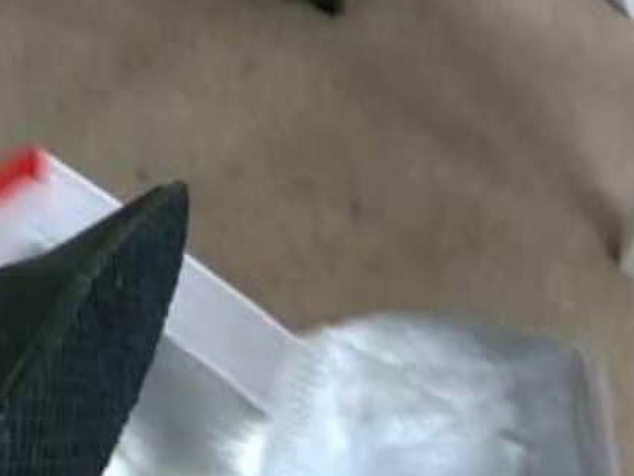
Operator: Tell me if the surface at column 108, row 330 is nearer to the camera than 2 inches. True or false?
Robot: false
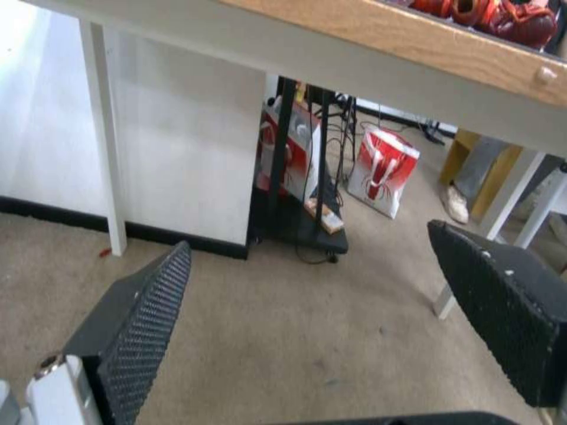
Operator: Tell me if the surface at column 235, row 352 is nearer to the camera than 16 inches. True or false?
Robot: false
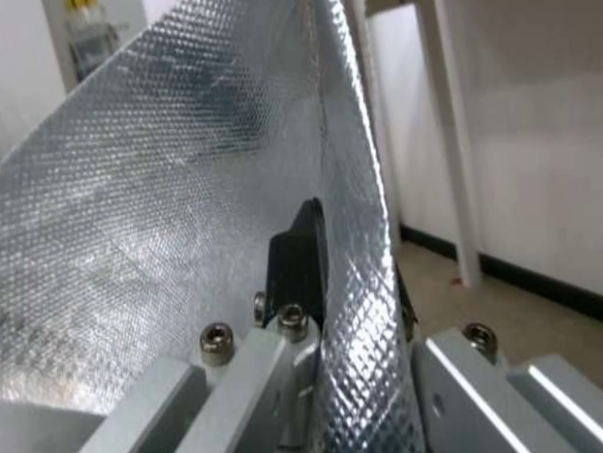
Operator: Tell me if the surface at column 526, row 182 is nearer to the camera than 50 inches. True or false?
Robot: true
